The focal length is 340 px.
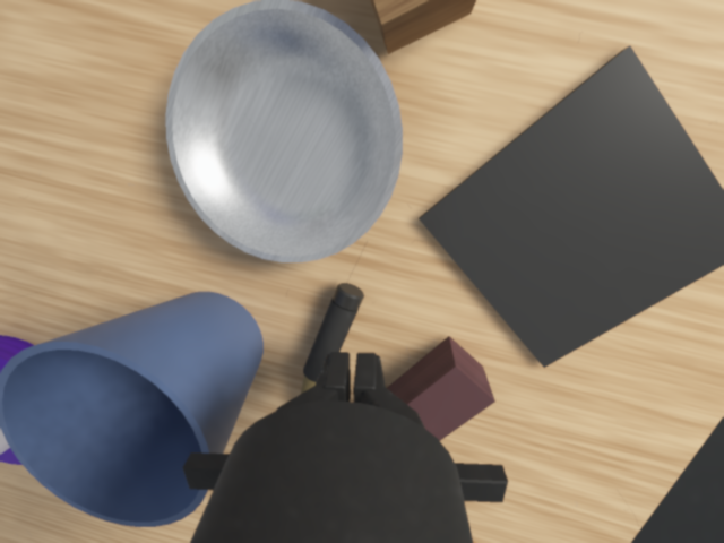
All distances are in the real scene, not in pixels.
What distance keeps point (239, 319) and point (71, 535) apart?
28.1 centimetres

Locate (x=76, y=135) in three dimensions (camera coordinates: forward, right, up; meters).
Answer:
(0.171, -0.143, 0.068)

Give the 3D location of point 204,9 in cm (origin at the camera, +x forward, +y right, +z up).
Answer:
(14.5, -6.7, 11.2)

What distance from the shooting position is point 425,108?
146 millimetres

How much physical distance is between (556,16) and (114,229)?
228 mm

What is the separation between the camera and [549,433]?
0.190 metres

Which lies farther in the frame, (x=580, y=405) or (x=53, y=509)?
(x=53, y=509)

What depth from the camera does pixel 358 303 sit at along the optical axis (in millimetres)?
166

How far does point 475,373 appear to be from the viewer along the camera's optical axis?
6.46 inches

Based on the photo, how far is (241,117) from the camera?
0.154 m

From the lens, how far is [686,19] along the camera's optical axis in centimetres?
12.6

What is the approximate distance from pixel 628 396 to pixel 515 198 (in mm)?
123

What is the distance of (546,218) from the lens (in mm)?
150

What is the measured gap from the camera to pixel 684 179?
13.8 cm

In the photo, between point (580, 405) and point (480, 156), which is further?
point (580, 405)

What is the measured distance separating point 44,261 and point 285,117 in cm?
16.9

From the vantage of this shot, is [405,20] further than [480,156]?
No
